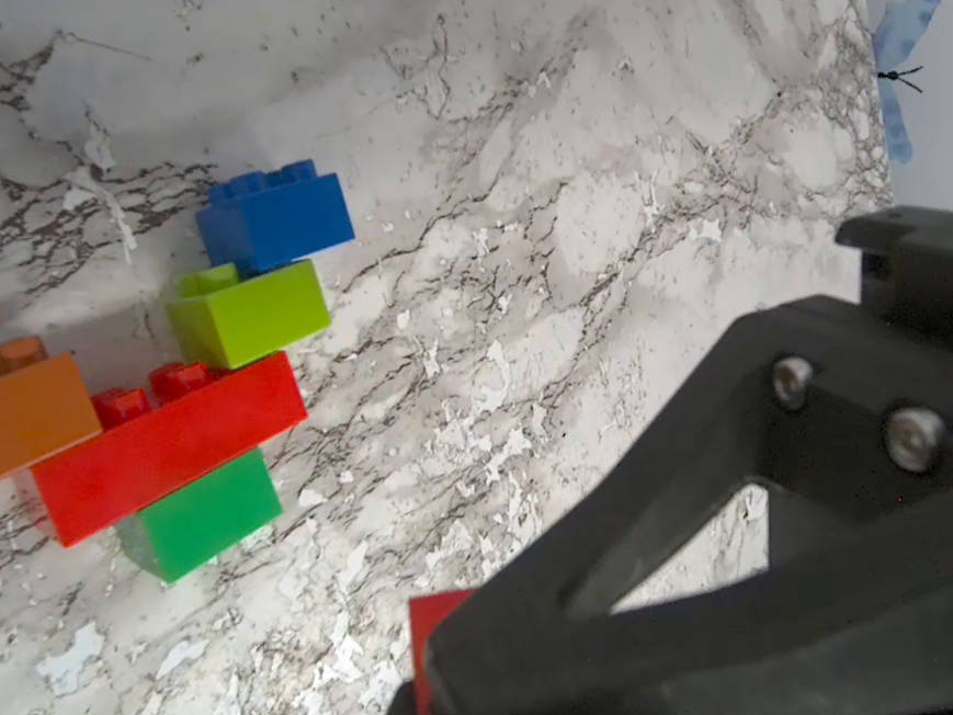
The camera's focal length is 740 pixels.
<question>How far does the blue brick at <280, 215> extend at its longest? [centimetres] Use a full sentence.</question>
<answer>Judging from the image, the blue brick at <280, 215> is about 4.1 cm long.</answer>
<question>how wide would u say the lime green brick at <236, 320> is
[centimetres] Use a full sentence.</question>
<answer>The breadth of the lime green brick at <236, 320> is about 2.5 cm.</answer>
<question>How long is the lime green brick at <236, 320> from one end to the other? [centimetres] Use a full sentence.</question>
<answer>The overall length of the lime green brick at <236, 320> works out to 4.1 cm.</answer>
